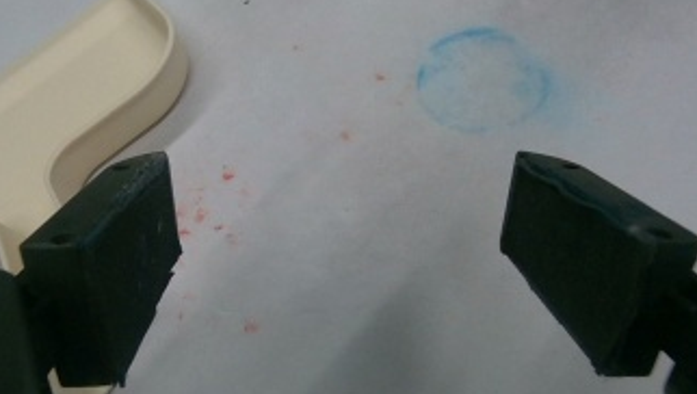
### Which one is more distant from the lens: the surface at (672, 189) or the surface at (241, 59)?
surface at (241, 59)

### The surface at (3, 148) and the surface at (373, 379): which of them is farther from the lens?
surface at (3, 148)

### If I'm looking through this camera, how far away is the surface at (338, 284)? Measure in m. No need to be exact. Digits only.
0.15

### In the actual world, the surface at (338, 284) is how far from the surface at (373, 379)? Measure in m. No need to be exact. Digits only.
0.03

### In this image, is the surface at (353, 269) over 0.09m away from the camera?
yes

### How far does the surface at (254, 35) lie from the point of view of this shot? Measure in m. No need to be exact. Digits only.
0.21

